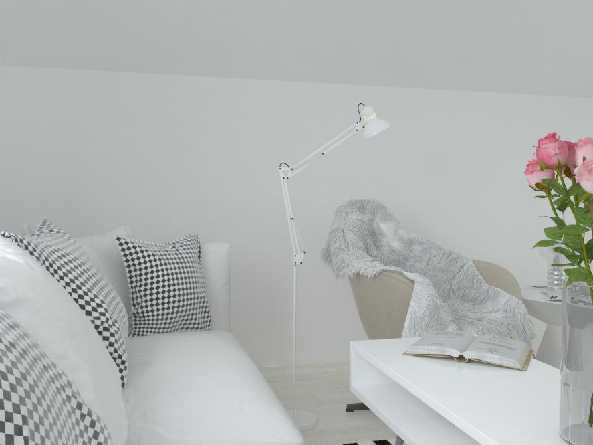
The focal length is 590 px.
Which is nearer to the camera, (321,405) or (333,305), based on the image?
(321,405)

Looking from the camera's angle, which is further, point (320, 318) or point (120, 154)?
point (320, 318)

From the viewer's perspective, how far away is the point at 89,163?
3089 millimetres

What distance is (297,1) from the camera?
2856 mm

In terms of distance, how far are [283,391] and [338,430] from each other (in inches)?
21.3

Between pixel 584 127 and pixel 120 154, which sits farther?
pixel 584 127

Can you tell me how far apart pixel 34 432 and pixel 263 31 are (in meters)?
2.54

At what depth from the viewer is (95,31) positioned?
2854mm

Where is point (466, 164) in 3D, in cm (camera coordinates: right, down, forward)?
(104, -36, 365)

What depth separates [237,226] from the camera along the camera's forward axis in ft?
10.8

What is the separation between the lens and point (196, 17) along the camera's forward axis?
2860mm

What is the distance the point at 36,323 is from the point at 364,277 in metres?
1.56

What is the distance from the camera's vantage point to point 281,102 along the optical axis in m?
3.33

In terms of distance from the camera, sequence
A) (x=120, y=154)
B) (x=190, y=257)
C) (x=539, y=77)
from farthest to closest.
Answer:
(x=539, y=77) > (x=120, y=154) > (x=190, y=257)

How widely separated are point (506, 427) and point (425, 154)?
2.54 m

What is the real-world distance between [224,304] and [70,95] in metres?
1.40

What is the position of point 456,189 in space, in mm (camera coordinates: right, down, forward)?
(978, -205, 3640)

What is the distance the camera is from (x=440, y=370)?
63.0 inches

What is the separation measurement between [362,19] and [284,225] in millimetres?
1178

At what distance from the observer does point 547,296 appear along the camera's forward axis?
269 centimetres

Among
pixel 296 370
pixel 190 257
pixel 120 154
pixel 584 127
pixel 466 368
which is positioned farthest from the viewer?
pixel 584 127

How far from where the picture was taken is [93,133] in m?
3.09

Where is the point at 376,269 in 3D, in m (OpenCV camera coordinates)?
(0.32, 0.19, 2.40)
